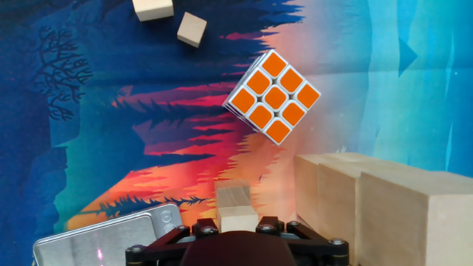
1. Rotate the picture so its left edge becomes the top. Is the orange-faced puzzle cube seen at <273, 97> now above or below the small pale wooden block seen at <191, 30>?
below
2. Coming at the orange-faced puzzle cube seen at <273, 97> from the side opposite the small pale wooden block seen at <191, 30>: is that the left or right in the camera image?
right
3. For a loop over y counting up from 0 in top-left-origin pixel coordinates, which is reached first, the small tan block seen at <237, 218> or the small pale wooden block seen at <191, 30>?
the small pale wooden block
